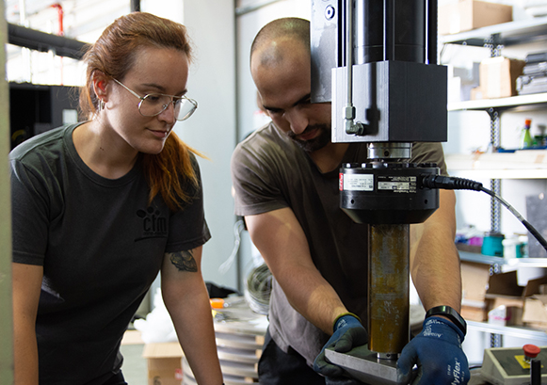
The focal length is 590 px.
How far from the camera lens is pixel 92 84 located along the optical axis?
1258mm

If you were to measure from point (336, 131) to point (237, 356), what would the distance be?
193cm

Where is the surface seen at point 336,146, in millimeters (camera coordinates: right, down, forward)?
(153, -112, 1438)

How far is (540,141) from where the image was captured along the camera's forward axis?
2.82 m

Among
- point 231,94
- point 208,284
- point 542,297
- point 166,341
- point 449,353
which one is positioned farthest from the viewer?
point 231,94

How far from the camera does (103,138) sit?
1228mm

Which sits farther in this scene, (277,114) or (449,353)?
(277,114)

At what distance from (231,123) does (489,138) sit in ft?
7.27

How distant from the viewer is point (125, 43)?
3.93 feet

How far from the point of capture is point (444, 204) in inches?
54.1

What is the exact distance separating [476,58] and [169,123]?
8.17 feet

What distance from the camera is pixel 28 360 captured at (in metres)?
1.04

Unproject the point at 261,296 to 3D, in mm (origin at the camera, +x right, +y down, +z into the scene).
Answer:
(-62, 518, 2930)

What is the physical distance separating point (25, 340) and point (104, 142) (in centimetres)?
43

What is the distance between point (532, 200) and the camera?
8.85 ft

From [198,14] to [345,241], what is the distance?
3574mm

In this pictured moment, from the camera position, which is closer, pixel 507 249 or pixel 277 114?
pixel 277 114

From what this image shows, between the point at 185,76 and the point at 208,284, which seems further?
the point at 208,284

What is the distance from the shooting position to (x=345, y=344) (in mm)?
960

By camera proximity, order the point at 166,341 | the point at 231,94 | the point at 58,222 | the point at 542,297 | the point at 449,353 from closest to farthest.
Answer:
the point at 449,353 < the point at 58,222 < the point at 542,297 < the point at 166,341 < the point at 231,94

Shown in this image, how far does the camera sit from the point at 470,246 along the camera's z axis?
293cm

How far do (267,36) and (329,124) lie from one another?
24cm

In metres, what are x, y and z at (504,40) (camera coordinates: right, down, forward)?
(1.17, -0.77, 3.06)
